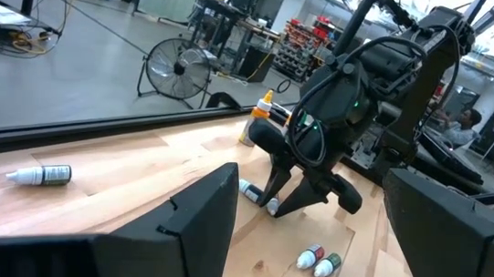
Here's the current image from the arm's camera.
### Would 'it's to the right of the white-capped bottle at pixel <331, 263>' be a correct hint for locating the small bottle at pixel <52, 174> in this photo?
no

### When swapping the white-capped bottle at pixel <331, 263> and the small bottle at pixel <52, 174>, which object travels toward the left of the frame: the white-capped bottle at pixel <331, 263> or the small bottle at pixel <52, 174>?
the white-capped bottle

